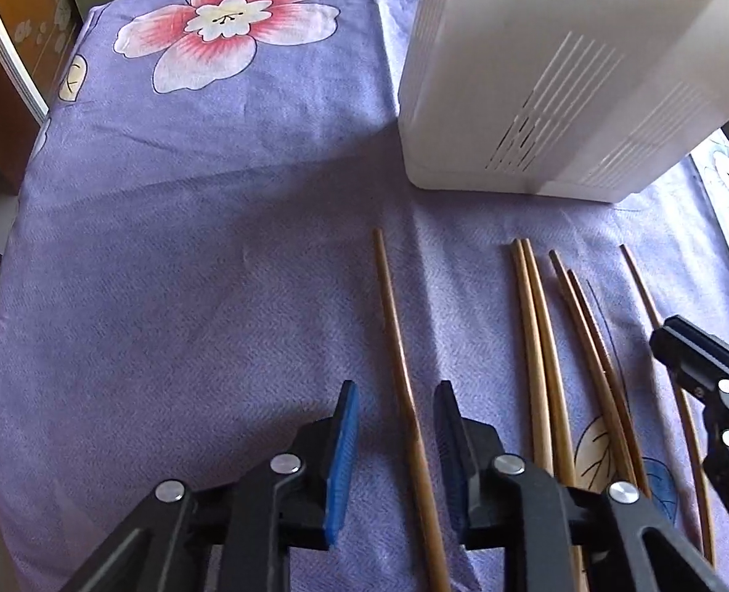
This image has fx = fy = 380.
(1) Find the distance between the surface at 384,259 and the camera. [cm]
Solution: Approximately 15.2 centimetres
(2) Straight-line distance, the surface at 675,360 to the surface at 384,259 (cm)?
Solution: Approximately 14.0 centimetres
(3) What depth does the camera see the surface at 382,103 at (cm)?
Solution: Approximately 18.2 centimetres
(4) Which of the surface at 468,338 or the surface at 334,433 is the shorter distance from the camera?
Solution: The surface at 334,433
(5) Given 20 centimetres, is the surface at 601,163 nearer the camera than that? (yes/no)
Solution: Yes
